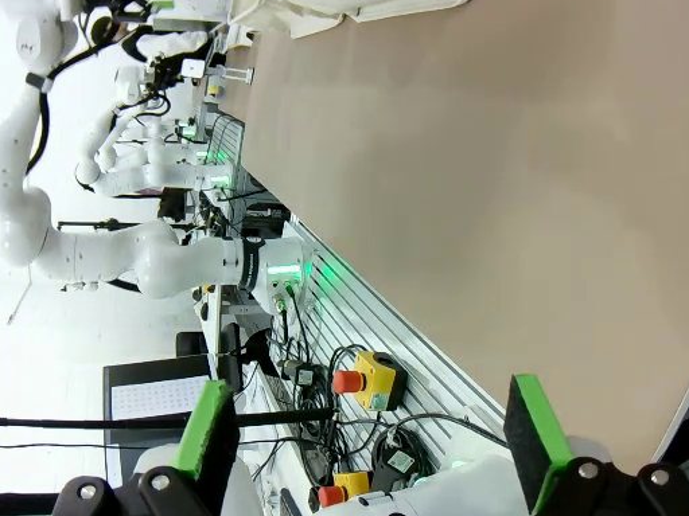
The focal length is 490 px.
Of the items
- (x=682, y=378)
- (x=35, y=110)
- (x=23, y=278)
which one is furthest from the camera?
(x=23, y=278)

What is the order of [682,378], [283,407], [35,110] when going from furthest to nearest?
[283,407]
[35,110]
[682,378]

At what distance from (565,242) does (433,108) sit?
21.1 centimetres

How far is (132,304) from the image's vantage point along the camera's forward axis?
4.936 meters

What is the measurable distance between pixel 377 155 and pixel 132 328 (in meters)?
4.683

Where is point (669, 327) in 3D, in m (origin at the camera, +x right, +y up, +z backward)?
(0.183, -0.039, -0.230)

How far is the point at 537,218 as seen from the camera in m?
0.330

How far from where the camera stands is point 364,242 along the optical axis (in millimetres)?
579

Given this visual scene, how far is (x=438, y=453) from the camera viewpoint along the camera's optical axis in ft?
2.110

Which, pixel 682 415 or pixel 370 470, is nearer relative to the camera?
pixel 682 415

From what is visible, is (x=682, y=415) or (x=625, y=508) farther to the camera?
(x=682, y=415)

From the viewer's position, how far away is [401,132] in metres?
0.507

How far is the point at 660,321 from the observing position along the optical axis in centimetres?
23.6

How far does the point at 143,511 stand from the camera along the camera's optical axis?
8.8cm

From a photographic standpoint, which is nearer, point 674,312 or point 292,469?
point 674,312

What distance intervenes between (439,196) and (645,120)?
21.9cm

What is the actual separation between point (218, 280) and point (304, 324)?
0.231 meters

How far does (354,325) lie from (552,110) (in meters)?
0.665

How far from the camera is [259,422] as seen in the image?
82.4 cm

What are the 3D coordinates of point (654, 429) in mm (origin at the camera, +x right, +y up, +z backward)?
(180, -101, -231)

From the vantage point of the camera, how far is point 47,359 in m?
3.910

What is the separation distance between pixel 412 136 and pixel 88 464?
3.730m

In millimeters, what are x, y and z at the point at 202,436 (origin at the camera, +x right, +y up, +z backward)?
(-35, -43, -110)
